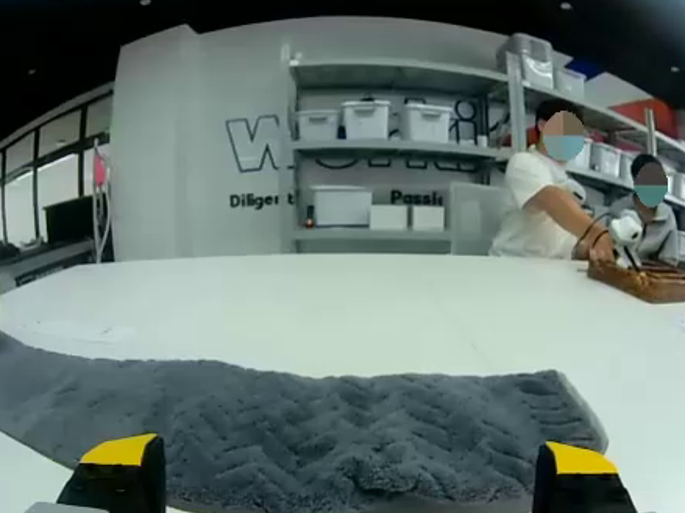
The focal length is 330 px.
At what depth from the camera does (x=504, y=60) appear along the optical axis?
6.728 ft

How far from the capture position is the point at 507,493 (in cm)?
13.1

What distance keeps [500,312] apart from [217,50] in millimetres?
2968

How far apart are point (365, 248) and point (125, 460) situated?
2.446m

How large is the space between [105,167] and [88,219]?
0.816 metres

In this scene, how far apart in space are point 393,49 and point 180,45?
1.845 m

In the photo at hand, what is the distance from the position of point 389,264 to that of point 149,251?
96.53 inches

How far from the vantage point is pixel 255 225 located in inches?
102.99

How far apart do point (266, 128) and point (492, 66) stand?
80.15 inches

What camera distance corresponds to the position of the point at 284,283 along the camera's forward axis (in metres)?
0.651

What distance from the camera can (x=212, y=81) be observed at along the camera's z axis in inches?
93.69

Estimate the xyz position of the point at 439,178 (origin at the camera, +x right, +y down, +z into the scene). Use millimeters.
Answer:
(781, -646, 2562)

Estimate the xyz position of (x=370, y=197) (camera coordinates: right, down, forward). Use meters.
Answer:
(0.190, -0.404, 2.216)

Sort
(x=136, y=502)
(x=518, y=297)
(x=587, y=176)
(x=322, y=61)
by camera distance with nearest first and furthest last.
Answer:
(x=136, y=502)
(x=518, y=297)
(x=322, y=61)
(x=587, y=176)

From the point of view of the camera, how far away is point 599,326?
0.389m

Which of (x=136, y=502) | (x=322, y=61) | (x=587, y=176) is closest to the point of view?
(x=136, y=502)

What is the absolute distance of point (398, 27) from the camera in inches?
91.41

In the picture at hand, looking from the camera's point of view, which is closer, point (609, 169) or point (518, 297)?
point (518, 297)

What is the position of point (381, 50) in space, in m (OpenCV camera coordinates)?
(0.324, -1.734, 2.362)

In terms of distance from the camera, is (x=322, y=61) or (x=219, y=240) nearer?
(x=322, y=61)

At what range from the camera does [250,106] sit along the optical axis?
2.447 meters

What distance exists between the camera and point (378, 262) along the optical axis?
0.863 m

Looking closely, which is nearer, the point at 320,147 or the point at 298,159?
the point at 320,147
